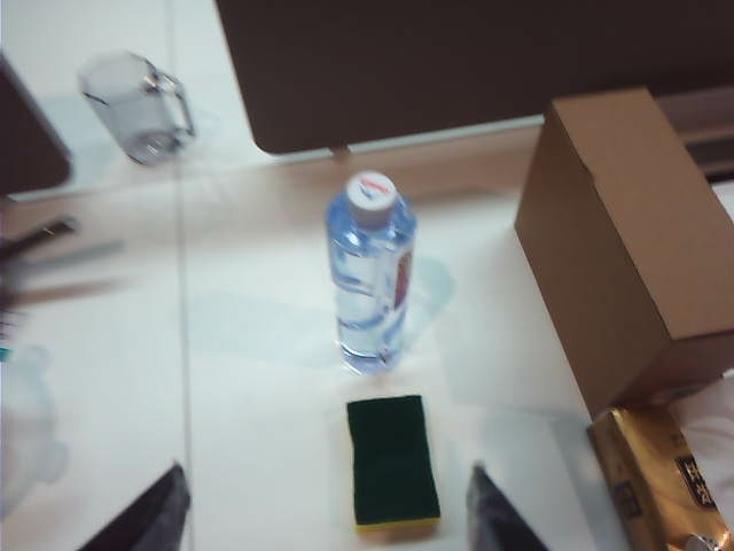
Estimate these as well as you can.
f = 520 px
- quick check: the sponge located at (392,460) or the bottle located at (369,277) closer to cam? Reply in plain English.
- The bottle, it seems.
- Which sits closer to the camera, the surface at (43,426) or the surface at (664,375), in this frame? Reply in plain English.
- The surface at (664,375) is in front.
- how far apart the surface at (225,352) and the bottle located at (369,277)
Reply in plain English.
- Best guess: 9.3 in.
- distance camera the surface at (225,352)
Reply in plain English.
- Maybe 20.9 in.
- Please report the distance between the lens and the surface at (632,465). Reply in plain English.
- Close to 16.5 in.
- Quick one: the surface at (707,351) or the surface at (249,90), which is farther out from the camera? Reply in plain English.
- Probably the surface at (249,90).
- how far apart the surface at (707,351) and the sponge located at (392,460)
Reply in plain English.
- approx 10.1 in
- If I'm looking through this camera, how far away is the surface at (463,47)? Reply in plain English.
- It's about 21.9 in away.
